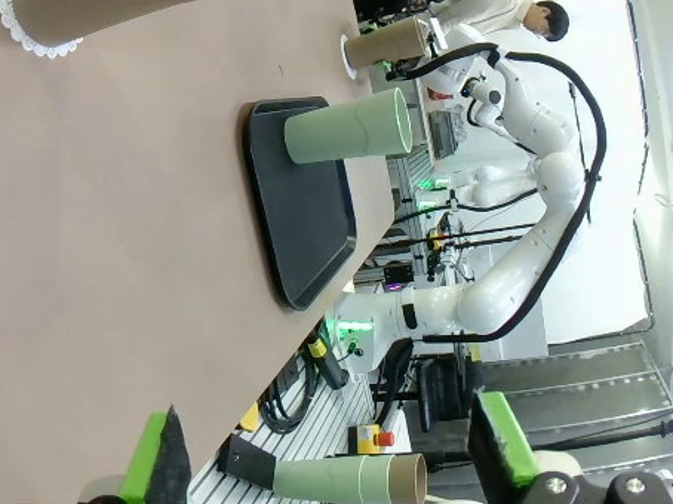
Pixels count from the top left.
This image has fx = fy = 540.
the surface at (654, 233) distance from lens ... 13.4 ft
real distance the surface at (504, 108) to the surface at (575, 429) ... 12.0 ft
dist the surface at (654, 233) to the surface at (642, 380) ... 4.2 ft
the surface at (647, 12) distance from lens ... 11.2 ft
the surface at (504, 108) vs the surface at (291, 159) farther ... The surface at (504, 108)
the surface at (122, 273) vs the surface at (575, 429) nearer camera ... The surface at (122, 273)
true distance the surface at (122, 273) to the surface at (291, 159) ... 1.2 ft
